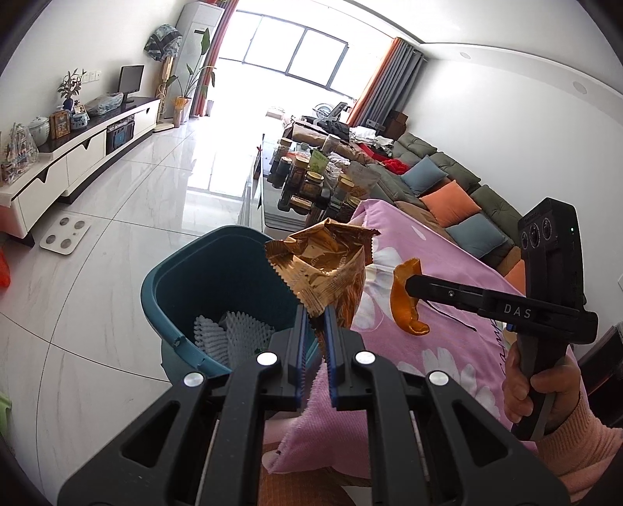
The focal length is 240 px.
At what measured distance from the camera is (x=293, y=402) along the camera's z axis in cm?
6.3

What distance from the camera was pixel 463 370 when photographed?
198 millimetres

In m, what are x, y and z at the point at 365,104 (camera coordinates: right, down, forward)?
(0.735, -2.125, 2.990)

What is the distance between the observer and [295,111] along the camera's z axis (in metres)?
3.821

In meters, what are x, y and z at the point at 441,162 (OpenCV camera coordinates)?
(1.285, -0.885, 2.072)

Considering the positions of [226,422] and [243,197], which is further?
[243,197]

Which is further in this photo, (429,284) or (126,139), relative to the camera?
(126,139)

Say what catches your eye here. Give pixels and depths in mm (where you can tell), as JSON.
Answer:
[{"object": "crumpled gold snack wrapper", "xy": [323, 262], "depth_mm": 151}, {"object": "white scale", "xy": [66, 233]}, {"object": "pink floral cloth", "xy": [448, 311]}, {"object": "teal bin", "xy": [175, 283], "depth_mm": 236}, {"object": "curled orange peel", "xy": [405, 308], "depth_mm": 187}, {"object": "glass coffee table", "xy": [269, 202]}]

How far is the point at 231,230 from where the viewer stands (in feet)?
0.992

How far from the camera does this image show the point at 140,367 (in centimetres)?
56.6

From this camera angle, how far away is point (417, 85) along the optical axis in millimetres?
2784

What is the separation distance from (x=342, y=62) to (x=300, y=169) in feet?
13.569

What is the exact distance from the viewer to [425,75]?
2.626 meters

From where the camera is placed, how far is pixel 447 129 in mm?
2259

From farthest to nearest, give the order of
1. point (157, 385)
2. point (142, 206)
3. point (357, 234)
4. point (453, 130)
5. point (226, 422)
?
point (453, 130), point (142, 206), point (157, 385), point (357, 234), point (226, 422)

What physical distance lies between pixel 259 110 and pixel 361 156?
8.877 ft

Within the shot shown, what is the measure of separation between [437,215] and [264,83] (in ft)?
12.660
